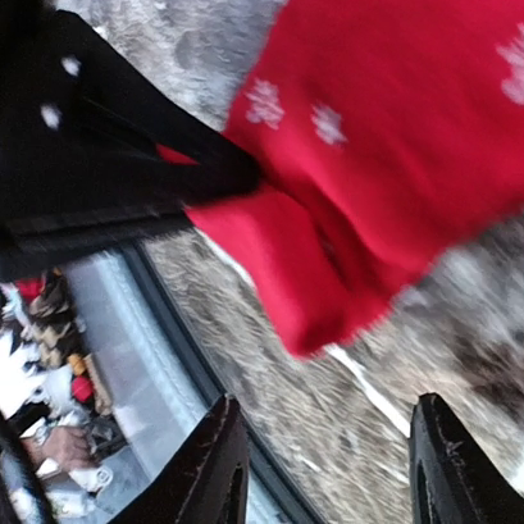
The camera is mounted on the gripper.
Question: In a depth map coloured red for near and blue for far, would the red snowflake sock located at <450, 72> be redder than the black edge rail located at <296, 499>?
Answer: yes

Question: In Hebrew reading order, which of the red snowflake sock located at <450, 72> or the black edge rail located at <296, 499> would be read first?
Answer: the red snowflake sock

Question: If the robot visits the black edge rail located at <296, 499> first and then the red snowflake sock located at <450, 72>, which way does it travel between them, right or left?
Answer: right

